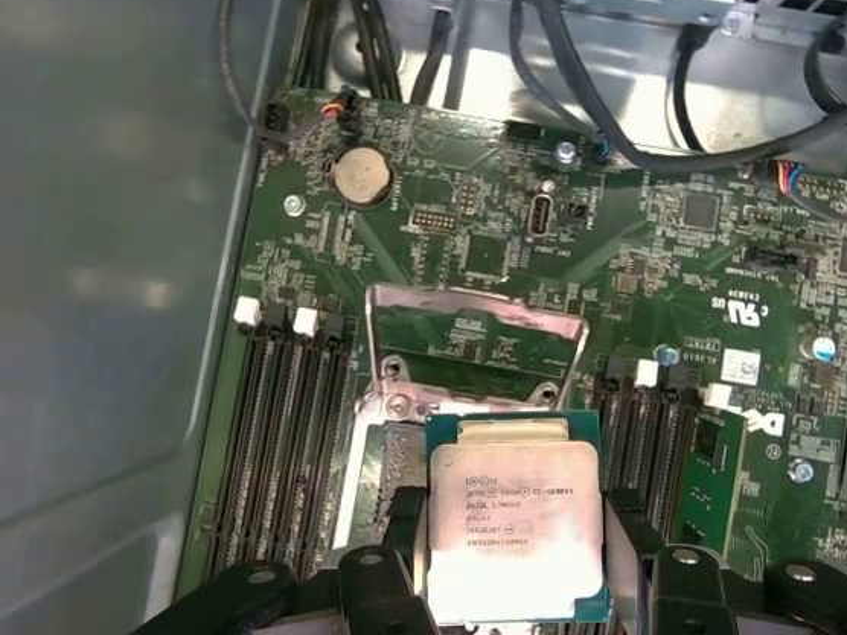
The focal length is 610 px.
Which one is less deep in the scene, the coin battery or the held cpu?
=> The held cpu.
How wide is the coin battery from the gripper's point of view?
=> ~0.023 meters.
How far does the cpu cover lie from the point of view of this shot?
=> ~0.216 meters.
